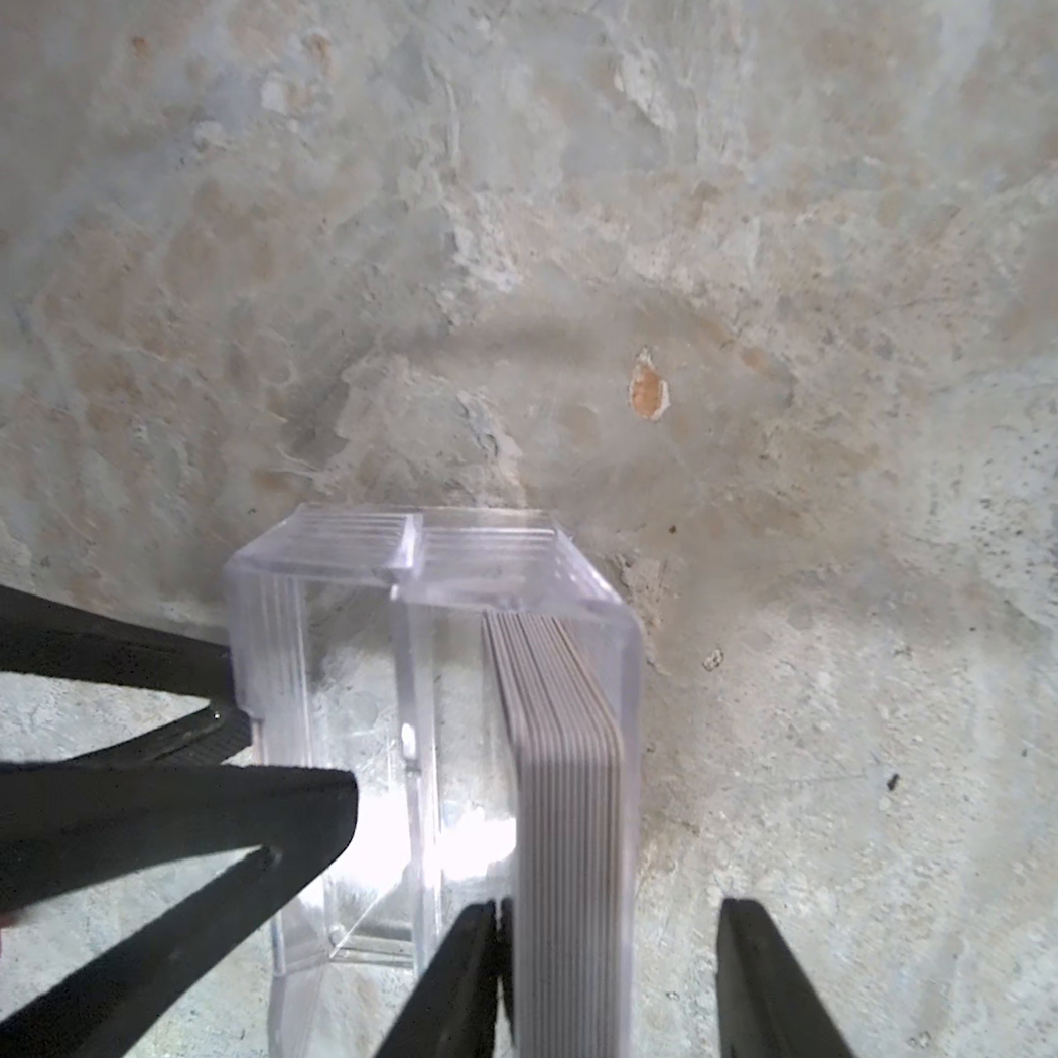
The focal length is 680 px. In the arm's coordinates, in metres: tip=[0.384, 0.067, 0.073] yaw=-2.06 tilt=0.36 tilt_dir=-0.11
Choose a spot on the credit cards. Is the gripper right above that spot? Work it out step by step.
Credit cards: at (569, 794)
Going straight down, the gripper lands at: (600, 946)
Gap right in the image: about -0.002 m
Gap up in the image: about 0.026 m
Image right, in the arm's axes = (cos(yaw), sin(yaw)) = (cos(-2.06), sin(-2.06)) = (-0.470, -0.883)
Image up, in the arm's axes = (-sin(yaw), cos(yaw)) = (0.883, -0.470)
Move = gap right * image right + gap up * image up = -0.002 * (-0.470, -0.883) + 0.026 * (0.883, -0.470) = (0.024, -0.010) m
New position = tip + move = (0.384, 0.067) + (0.024, -0.010) = (0.408, 0.057) m
Distance to move = sqrt(0.024^2 + (-0.010)^2) = 0.026 m
Lined up (within 0.02 m)? 0.026 >= 0.02, so no
